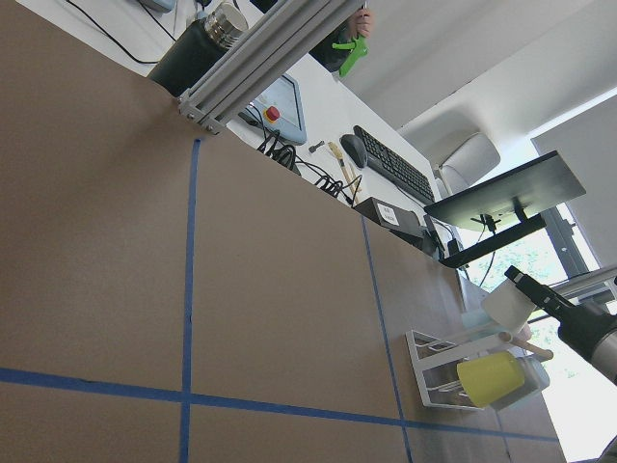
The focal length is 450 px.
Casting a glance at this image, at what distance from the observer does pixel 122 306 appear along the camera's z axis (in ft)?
1.40

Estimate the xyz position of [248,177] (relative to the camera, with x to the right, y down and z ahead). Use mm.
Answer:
(-91, -84, 672)

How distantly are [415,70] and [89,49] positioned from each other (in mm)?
2242

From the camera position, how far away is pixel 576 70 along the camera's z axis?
2.27 meters

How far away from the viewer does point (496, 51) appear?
2.19 meters

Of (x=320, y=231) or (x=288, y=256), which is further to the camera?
(x=320, y=231)

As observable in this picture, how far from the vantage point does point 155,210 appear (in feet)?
1.68

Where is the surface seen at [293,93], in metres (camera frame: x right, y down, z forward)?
(-0.037, -0.344, 1.093)

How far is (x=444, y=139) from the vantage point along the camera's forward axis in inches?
102.04

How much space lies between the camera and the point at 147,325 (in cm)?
43.8

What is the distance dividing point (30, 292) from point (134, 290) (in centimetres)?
9.4

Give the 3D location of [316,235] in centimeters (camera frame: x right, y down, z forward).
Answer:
(1.3, 0.3, 74.7)

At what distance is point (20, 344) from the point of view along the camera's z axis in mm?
348

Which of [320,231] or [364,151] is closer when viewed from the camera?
[320,231]

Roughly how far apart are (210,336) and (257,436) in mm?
118

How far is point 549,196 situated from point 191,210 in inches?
40.09

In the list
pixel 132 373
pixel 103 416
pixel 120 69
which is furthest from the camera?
pixel 120 69

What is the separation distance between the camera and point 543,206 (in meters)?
1.28

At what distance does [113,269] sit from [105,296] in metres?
0.03

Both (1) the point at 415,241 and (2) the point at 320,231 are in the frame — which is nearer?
(2) the point at 320,231

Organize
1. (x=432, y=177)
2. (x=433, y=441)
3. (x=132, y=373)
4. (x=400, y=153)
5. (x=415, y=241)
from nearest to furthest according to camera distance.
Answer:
(x=132, y=373)
(x=433, y=441)
(x=415, y=241)
(x=400, y=153)
(x=432, y=177)

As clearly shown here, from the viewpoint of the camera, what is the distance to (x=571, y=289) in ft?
4.17

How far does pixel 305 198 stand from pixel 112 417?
477 millimetres
